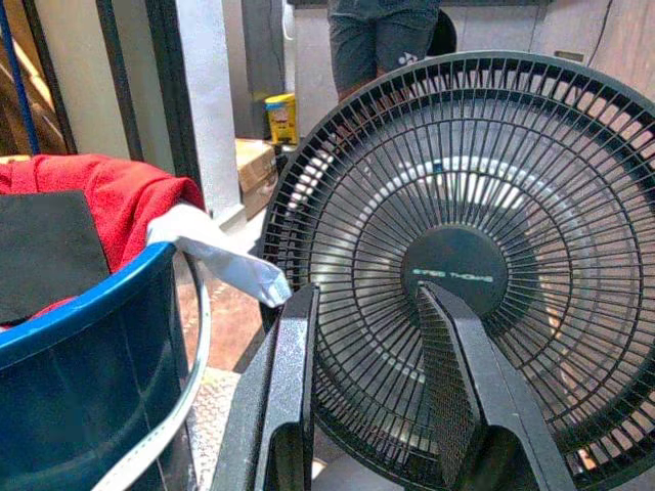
(1) depth check: the point at column 507, row 419 vs the point at column 641, row 184, which is farther
Solution: The point at column 641, row 184.
(2) please estimate depth for the point at column 128, row 472
Solution: 10.3 inches.
(3) Depth-wise, how much farther is the point at column 181, row 184 than the point at column 512, row 457?
Solution: 9.6 inches.
(4) How distant is the point at column 512, row 457 from the point at column 367, row 380?
Solution: 11.3 inches.
